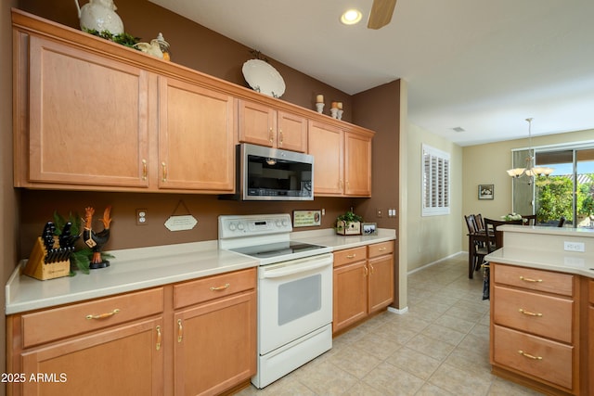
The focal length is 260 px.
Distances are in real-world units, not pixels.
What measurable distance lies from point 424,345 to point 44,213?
309cm

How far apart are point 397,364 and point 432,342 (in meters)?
0.57

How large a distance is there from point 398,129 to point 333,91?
96 cm

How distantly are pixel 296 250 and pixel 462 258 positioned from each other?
218 inches

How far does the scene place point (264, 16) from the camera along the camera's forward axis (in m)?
2.03

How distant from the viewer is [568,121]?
452cm

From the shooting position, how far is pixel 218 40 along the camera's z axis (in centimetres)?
228

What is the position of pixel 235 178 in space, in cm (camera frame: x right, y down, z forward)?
(-49, -15, 205)

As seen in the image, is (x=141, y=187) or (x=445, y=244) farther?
(x=445, y=244)

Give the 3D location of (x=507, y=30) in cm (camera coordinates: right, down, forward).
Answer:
(174, -139, 215)

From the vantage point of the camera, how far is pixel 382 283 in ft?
9.62

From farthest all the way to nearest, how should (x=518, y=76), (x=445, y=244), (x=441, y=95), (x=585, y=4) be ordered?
(x=445, y=244), (x=441, y=95), (x=518, y=76), (x=585, y=4)

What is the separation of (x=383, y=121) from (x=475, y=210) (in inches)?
186

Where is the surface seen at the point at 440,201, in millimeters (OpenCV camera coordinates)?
(3075, 80, 5582)

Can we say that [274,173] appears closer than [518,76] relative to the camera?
Yes

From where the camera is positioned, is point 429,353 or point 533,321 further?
point 429,353

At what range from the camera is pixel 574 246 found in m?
1.93

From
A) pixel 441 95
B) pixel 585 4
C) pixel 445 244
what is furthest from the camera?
pixel 445 244

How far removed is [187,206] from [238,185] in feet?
1.45

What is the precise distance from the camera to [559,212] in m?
5.25

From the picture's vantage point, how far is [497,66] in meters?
2.75

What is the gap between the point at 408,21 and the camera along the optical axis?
2055 mm

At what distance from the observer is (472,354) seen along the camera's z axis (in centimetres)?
226
